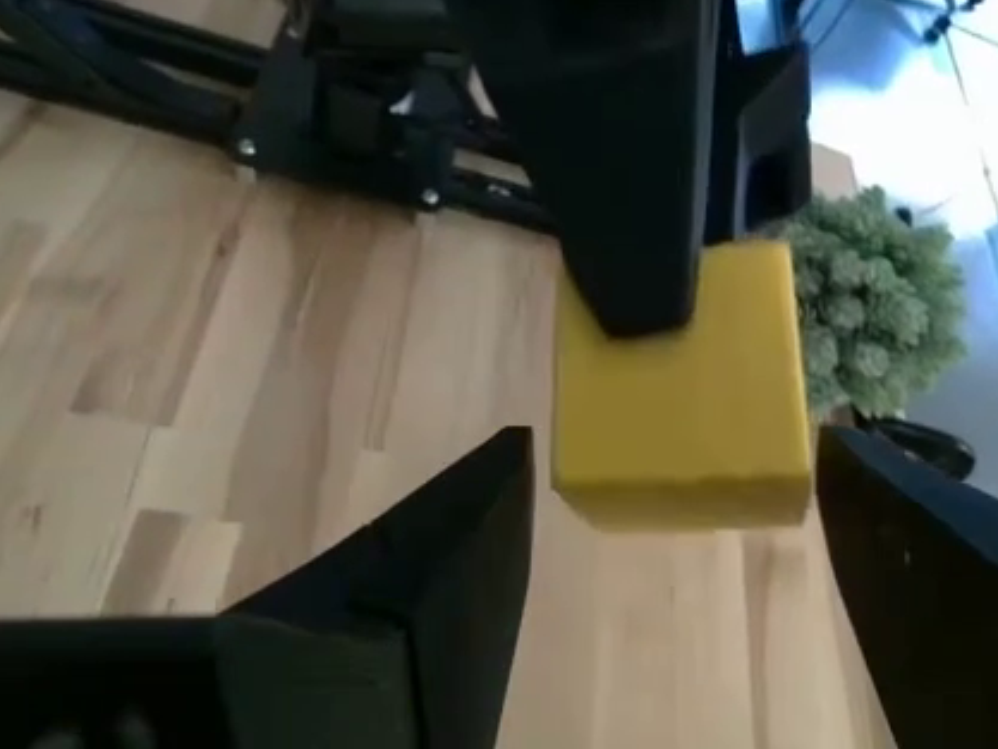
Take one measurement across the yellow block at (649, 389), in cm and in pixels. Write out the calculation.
Real size ~ 3.2 cm
Opposite edges: (557, 395), (800, 381)
Size in pixels = sqrt((800 - 557)**2 + (395 - 381)**2) = 243 px
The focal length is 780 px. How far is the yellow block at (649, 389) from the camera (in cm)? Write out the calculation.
Depth = focal length * real size / size in pixels = 780 * 3.2 / 243 = 10.3 cm
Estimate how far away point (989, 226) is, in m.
2.337
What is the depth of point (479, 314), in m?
0.470
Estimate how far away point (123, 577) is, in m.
0.332
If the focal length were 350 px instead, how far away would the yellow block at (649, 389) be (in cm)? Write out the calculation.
Depth = focal length * real size / size in pixels = 350 * 3.2 / 243 = 4.6 cm
